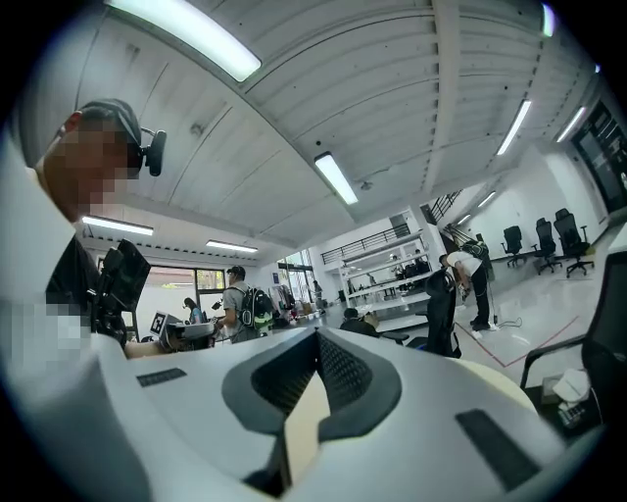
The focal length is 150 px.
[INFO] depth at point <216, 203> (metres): 2.01
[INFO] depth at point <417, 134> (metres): 1.49
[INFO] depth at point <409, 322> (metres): 2.64
